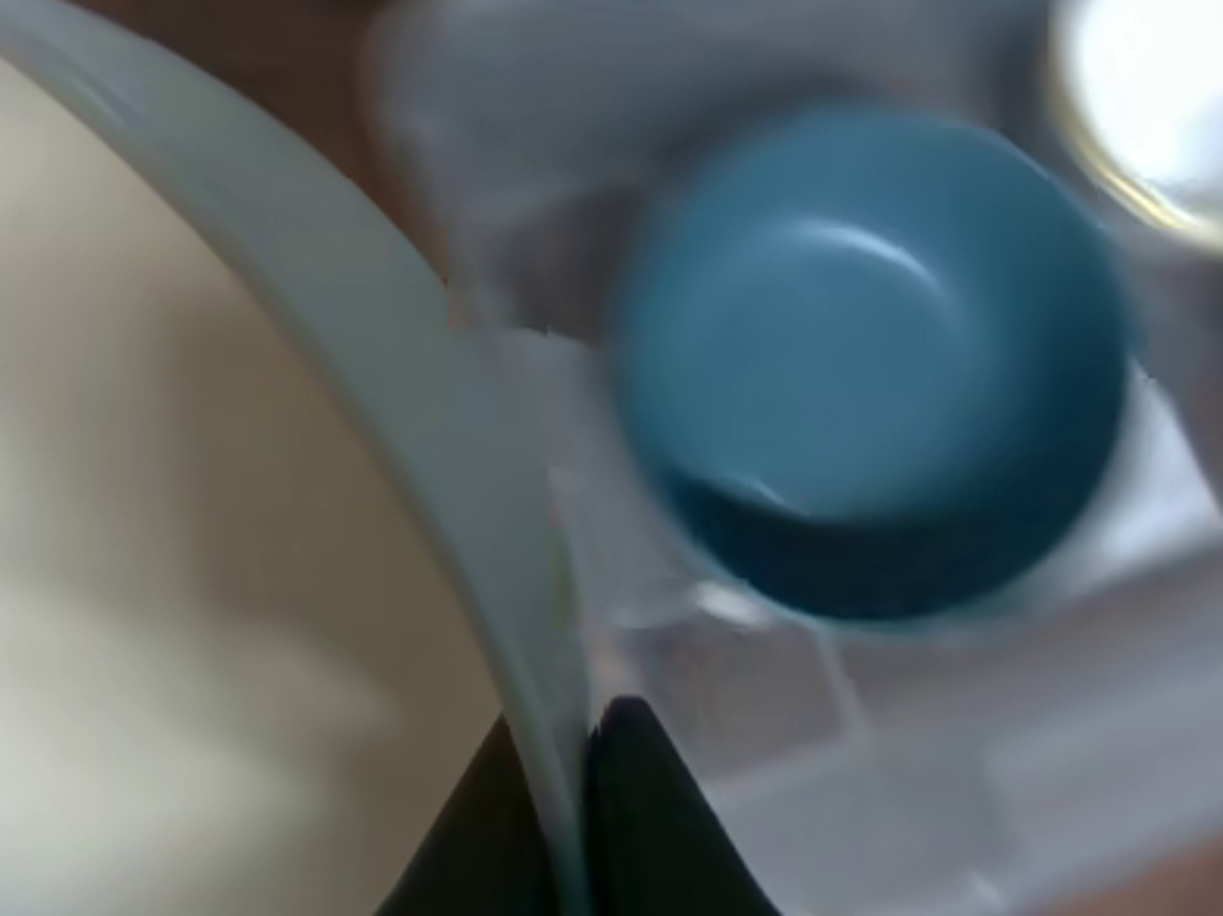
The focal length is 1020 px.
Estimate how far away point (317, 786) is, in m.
0.138
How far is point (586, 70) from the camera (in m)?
0.426
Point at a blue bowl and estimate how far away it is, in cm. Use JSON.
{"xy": [871, 348], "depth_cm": 38.9}
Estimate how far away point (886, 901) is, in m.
0.371
